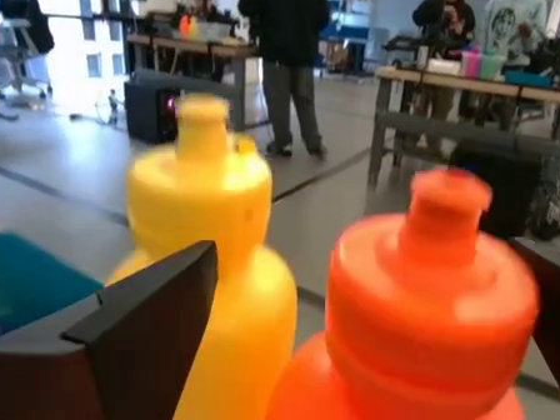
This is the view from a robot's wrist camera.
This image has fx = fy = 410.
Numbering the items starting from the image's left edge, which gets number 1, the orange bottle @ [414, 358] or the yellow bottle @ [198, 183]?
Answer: the yellow bottle
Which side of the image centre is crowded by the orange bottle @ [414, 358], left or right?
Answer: right
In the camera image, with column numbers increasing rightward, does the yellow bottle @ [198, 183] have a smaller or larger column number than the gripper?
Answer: smaller
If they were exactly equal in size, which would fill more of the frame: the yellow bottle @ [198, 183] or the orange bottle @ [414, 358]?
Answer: the orange bottle
